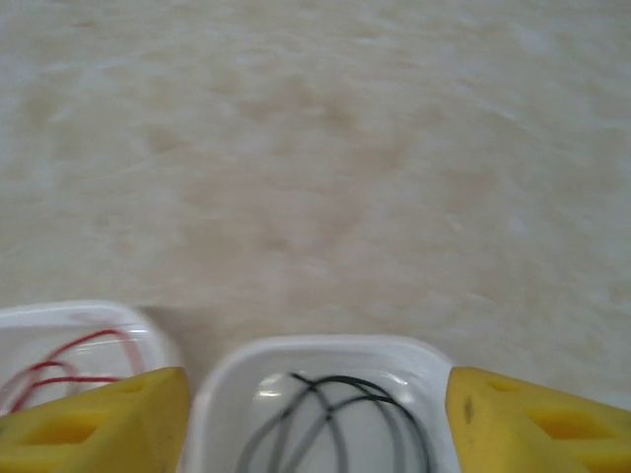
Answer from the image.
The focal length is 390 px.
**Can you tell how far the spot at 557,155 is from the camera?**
34.0 cm.

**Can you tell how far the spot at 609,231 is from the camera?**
31.8 cm.

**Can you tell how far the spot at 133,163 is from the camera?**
34.5 cm.

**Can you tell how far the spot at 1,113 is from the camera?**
36.3 cm.

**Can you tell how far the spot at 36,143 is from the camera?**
35.3 cm.

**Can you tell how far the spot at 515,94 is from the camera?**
36.0 cm.

